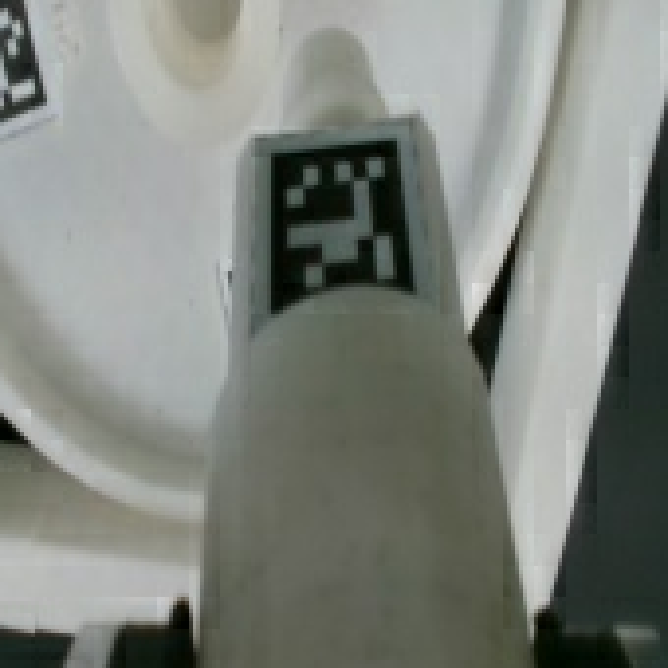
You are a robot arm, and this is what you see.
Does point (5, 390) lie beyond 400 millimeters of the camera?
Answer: no
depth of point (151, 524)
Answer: approx. 209 millimeters
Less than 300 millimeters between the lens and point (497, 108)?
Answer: yes
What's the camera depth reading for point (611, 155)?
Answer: approx. 183 millimeters
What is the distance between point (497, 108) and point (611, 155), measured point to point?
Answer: approx. 33 millimeters
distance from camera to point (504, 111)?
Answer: approx. 193 millimeters
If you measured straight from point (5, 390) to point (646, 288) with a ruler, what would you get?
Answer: approx. 213 millimeters
